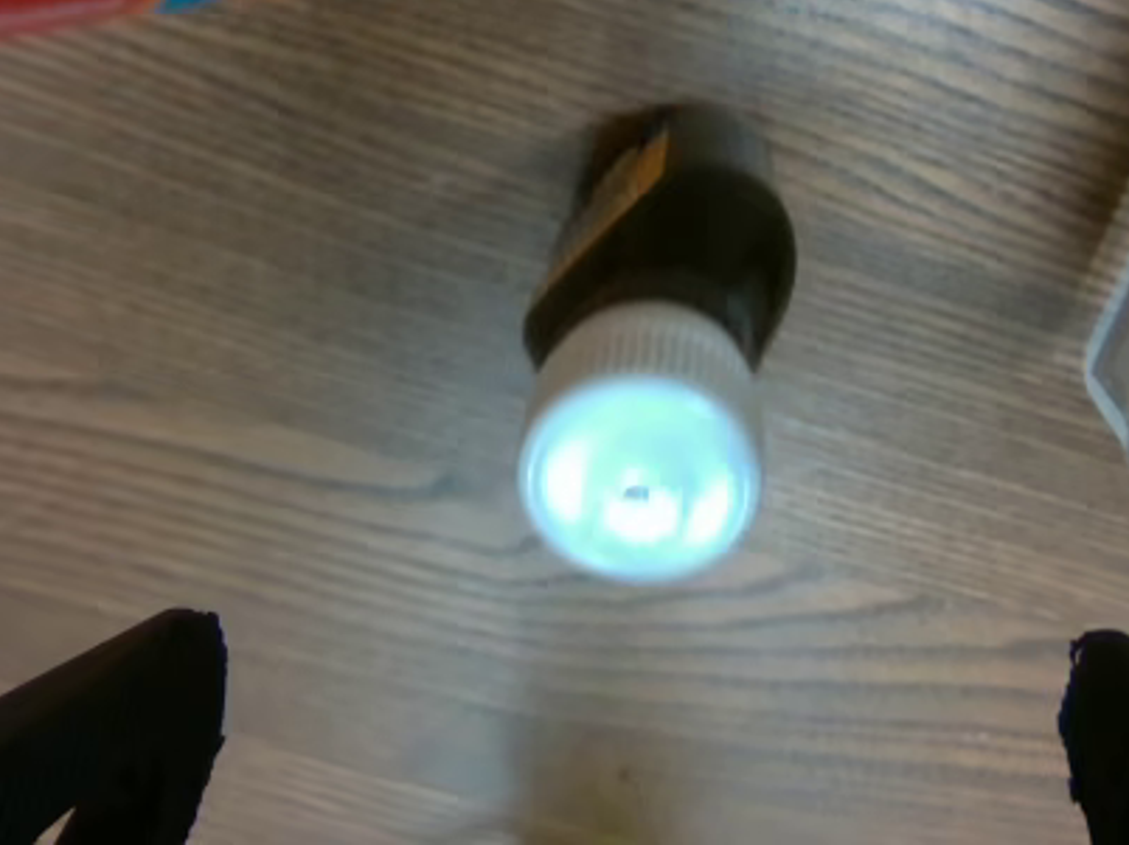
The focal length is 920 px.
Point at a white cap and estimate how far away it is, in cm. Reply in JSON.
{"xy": [641, 456], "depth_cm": 10.2}
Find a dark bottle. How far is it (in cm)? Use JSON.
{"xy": [658, 307], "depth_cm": 11.0}
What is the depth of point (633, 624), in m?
0.256
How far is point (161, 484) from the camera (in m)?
0.245
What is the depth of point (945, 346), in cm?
21.5
